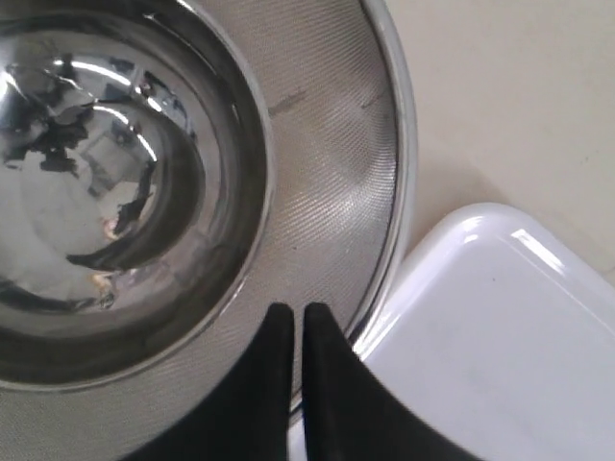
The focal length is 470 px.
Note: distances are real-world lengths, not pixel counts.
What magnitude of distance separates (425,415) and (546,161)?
0.425 feet

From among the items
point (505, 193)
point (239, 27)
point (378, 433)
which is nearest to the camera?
point (378, 433)

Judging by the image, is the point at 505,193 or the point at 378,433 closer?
the point at 378,433

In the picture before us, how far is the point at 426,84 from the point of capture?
0.227 m

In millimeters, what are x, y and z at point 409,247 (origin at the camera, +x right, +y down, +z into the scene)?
(48, 17, 219)

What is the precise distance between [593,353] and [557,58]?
13.9 centimetres

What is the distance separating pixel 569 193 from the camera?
223mm

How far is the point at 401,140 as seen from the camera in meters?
0.147

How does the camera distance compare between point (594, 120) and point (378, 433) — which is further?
point (594, 120)

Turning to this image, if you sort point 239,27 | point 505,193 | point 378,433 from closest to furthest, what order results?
point 378,433 < point 239,27 < point 505,193

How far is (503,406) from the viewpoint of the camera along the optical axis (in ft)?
0.703

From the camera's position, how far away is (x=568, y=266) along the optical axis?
8.50 inches

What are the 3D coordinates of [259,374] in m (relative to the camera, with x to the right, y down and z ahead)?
(-0.008, 0.028, 0.083)

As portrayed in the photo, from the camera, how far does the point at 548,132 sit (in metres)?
0.226

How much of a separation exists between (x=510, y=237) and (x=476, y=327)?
44mm

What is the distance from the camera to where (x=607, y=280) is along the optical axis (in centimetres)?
21.7

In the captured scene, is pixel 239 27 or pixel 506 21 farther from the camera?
pixel 506 21

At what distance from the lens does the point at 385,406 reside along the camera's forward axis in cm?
7.4

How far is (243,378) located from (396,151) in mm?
92

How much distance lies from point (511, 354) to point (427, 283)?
4.9cm

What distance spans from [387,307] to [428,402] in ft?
0.153

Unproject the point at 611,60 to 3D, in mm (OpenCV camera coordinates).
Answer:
(147, -73, 230)

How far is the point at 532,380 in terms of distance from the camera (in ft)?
0.707
